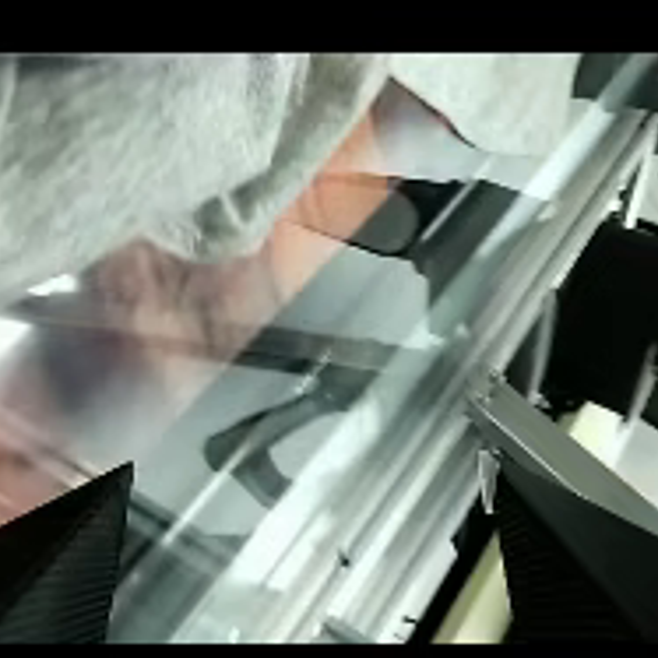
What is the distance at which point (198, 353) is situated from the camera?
0.913 ft

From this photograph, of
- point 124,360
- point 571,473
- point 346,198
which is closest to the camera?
point 124,360

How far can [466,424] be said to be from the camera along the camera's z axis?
1.709 ft

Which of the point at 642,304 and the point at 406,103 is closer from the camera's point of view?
the point at 406,103

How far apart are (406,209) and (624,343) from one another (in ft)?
0.955

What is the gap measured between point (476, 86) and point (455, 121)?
19 millimetres

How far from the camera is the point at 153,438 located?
27.1 cm

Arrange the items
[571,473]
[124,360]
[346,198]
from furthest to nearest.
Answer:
[571,473] → [346,198] → [124,360]

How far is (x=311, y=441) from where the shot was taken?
0.383 meters

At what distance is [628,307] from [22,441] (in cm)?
49.1

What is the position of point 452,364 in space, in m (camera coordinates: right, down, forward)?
(0.075, 0.021, 0.514)

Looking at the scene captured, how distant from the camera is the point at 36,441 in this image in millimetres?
218

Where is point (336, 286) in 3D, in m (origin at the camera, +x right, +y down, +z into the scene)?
(0.003, -0.018, 0.359)

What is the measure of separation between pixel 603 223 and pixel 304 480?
38.1 cm

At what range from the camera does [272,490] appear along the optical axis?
0.362 meters

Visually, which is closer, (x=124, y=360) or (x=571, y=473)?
(x=124, y=360)

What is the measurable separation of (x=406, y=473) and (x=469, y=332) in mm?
98

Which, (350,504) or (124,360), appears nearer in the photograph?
(124,360)

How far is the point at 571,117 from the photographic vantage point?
0.556m

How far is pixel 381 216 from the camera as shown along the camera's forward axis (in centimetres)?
37.1

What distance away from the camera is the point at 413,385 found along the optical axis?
0.465 meters

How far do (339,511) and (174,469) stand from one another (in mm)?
164

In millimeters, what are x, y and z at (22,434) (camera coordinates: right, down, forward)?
(-78, 27, 213)
